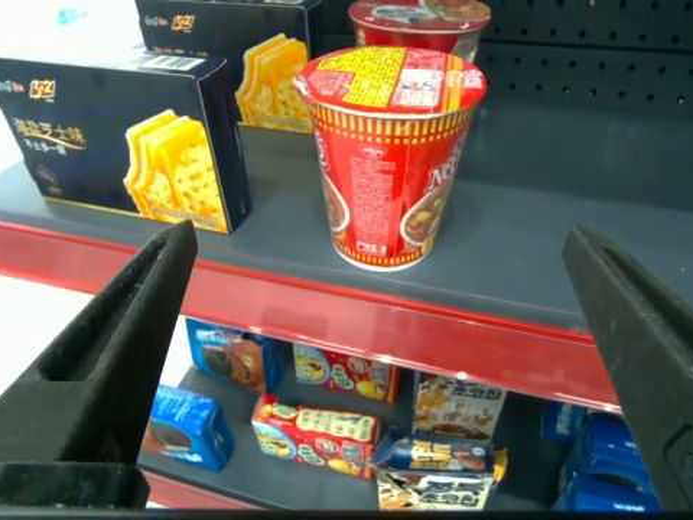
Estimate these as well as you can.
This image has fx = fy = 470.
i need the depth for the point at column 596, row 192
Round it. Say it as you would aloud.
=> Thirty-three centimetres
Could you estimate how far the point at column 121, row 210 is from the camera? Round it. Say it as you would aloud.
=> Thirty-one centimetres
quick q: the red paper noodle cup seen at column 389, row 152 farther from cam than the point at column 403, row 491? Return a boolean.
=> False
